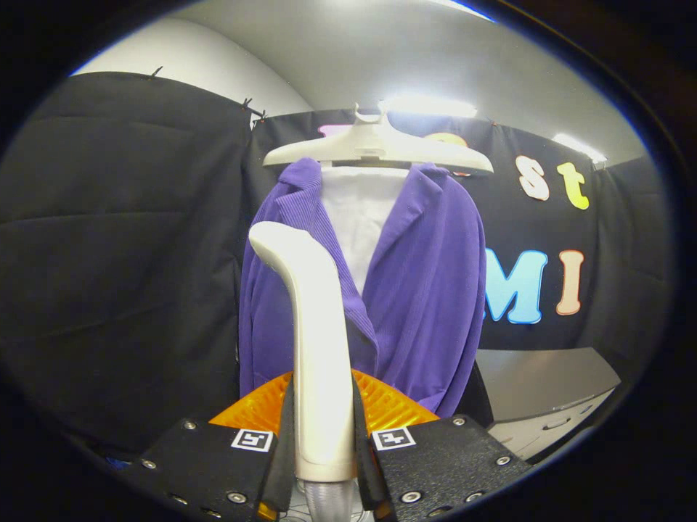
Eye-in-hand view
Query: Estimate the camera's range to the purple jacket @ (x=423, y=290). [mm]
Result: Approximately 270 mm.
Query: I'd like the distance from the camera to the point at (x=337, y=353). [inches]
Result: I'd estimate 4.4 in.
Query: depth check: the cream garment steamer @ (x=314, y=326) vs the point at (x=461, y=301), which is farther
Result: It's the point at (x=461, y=301).
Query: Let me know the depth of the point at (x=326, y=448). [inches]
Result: Roughly 2.7 in.
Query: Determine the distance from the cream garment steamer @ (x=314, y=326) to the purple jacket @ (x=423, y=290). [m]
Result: Roughly 0.184 m in a straight line.
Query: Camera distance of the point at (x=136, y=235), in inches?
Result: Somewhere near 20.2 in.
